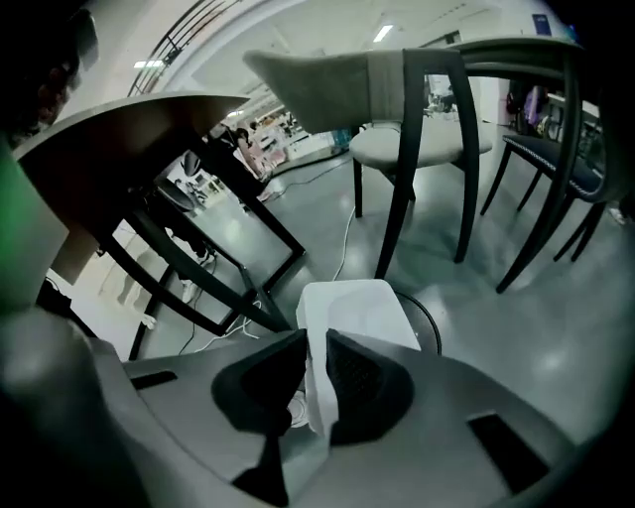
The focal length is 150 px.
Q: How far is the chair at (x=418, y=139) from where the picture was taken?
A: Around 18.3 cm.
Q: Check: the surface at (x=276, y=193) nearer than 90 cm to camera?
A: No.
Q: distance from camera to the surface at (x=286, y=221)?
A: Around 114.5 cm.
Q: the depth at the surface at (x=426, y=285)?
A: Around 48.0 cm.
